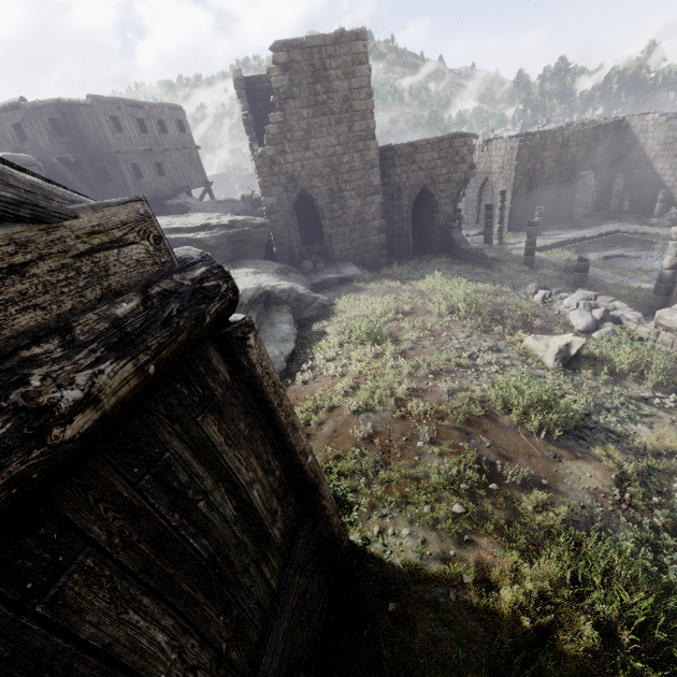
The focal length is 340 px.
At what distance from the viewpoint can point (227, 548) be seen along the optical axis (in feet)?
6.68

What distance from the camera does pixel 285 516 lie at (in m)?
2.85

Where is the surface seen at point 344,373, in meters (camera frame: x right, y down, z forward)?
(0.15, 0.88, 8.64)

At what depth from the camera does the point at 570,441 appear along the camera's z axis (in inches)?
250

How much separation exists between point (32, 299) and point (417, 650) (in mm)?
4115

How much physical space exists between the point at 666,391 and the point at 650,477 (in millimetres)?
3873

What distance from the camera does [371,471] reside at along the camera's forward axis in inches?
216

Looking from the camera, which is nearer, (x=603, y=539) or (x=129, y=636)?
(x=129, y=636)

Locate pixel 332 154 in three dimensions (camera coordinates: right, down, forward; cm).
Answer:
(-29, -887, 1654)

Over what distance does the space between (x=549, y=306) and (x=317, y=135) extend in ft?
41.3

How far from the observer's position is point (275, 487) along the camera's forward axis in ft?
8.91

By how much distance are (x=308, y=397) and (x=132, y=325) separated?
660 cm

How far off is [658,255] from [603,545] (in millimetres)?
23802

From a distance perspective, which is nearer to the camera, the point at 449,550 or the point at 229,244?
the point at 449,550

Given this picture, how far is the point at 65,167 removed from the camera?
20705 mm

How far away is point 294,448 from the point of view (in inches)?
116

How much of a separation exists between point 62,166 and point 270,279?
58.0 feet

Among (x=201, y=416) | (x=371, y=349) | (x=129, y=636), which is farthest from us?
(x=371, y=349)

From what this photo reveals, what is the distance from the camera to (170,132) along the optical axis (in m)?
26.2

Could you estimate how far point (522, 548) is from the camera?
14.2 feet

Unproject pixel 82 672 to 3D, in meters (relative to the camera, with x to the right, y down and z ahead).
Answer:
(-0.93, 1.22, 1.26)

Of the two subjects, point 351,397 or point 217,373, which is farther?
point 351,397

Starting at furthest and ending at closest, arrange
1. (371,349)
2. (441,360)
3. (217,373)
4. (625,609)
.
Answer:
1. (371,349)
2. (441,360)
3. (625,609)
4. (217,373)
